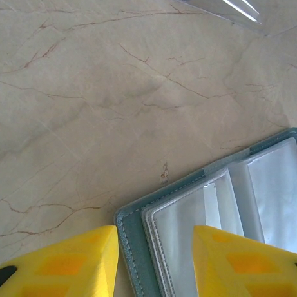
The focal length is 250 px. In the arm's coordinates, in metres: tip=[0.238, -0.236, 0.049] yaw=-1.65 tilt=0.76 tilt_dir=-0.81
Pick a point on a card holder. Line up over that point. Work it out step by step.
Card holder: at (272, 188)
Where the gripper would land: (123, 224)
Offset right in the picture ≈ 0.102 m
Offset up in the picture ≈ 0.011 m
Picture right, in the arm's axes = (cos(yaw), sin(yaw)) = (cos(-1.65), sin(-1.65)) = (-0.079, -0.997)
Picture up, in the arm's axes = (-sin(yaw), cos(yaw)) = (0.997, -0.079)
Move = offset right * picture right + offset up * picture up = 0.102 * (-0.079, -0.997) + 0.011 * (0.997, -0.079) = (0.003, -0.103) m
Target = tip + move = (0.238, -0.236) + (0.003, -0.103) = (0.241, -0.339) m
Length of the move = sqrt(0.003^2 + (-0.103)^2) = 0.103 m
Lined up to begin with (within 0.02 m)? 0.103 >= 0.02, so no
